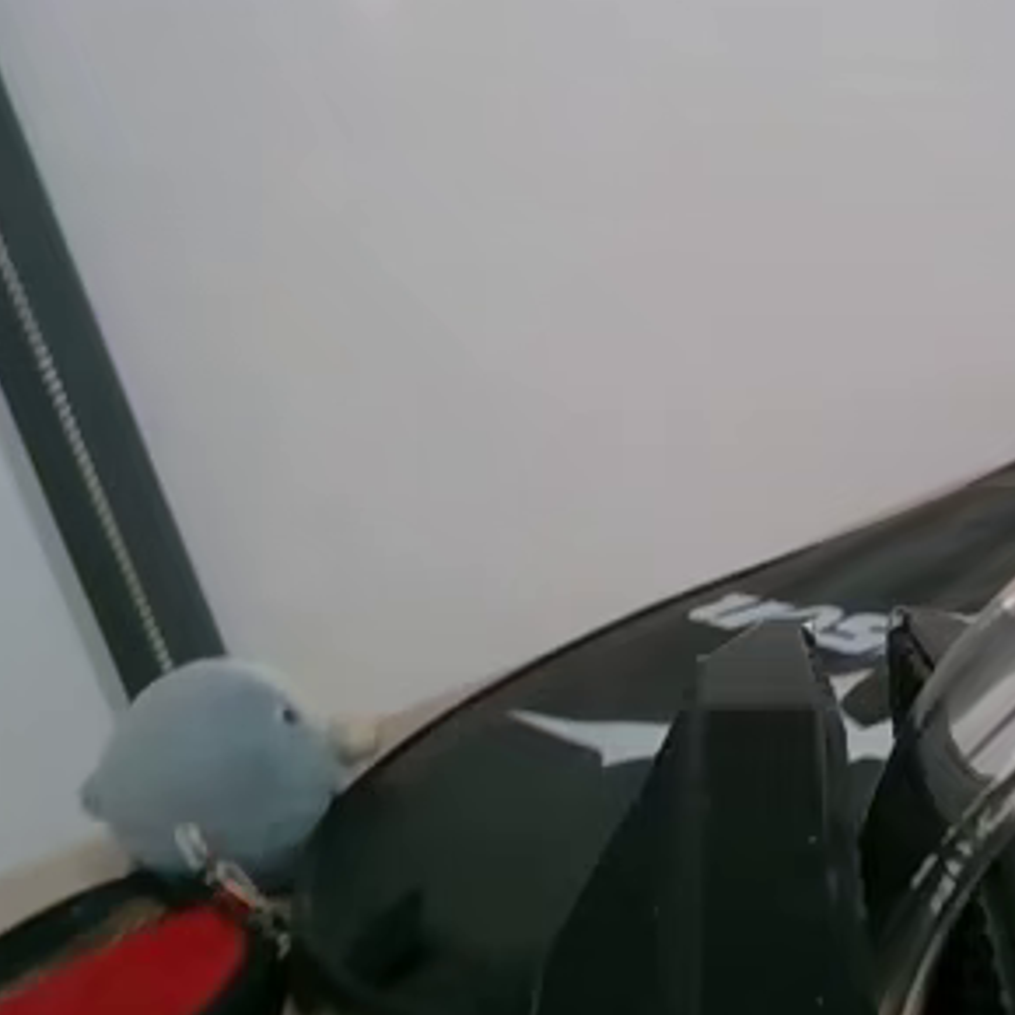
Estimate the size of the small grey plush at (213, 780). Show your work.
Real span ≈ 6.4 cm
Endpoints: (158, 870), (276, 680)
Span in the image = √((276 − 158)² + (870 − 680)²) = 224 px
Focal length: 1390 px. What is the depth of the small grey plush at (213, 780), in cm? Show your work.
Distance = focal length × real span ÷ span in the image = 1390 × 6.4 ÷ 224 = 39.7 cm
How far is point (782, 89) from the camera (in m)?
0.794
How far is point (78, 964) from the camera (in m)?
0.367
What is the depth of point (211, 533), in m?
0.697
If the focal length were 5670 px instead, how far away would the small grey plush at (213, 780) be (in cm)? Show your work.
Distance = focal length × real span ÷ span in the image = 5670 × 6.4 ÷ 224 = 162.0 cm
